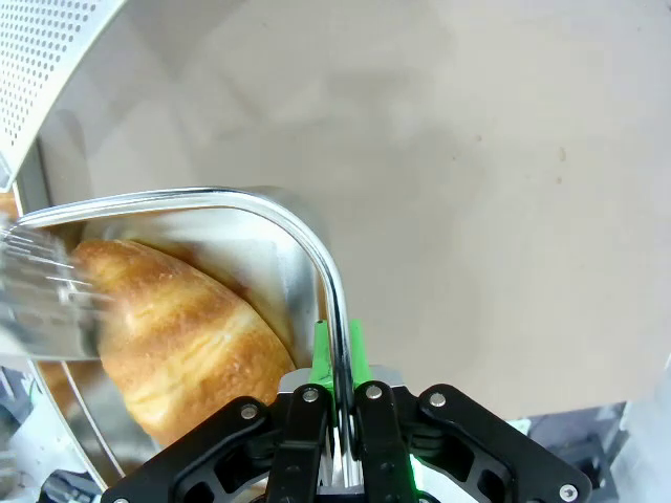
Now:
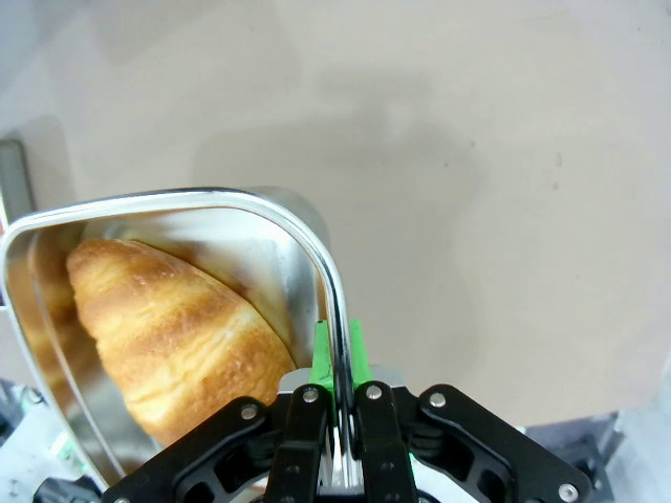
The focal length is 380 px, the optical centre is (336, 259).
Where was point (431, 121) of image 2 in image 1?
[439, 118]
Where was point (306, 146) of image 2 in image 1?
[320, 141]
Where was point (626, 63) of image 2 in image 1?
[626, 63]
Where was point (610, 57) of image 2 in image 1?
[611, 57]
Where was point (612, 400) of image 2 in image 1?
[615, 393]
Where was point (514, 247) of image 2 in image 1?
[518, 240]
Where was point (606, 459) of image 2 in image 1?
[611, 458]
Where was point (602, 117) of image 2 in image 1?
[603, 115]
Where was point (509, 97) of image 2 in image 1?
[513, 96]
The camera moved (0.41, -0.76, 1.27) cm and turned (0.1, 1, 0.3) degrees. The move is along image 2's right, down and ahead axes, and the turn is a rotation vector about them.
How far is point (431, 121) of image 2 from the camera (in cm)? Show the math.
In image 1: (439, 118)
Lens distortion: too large to triangulate
Estimated depth ~ 27.0 cm
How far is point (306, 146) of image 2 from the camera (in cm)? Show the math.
In image 1: (320, 141)
Lens distortion: small
With the camera's turn undone = (320, 141) rotated by (-0.1, -1, -0.3) degrees = (313, 142)
Parallax in x = 313 - 306 = 7 px, too small to triangulate
Estimated depth ~ 28.3 cm
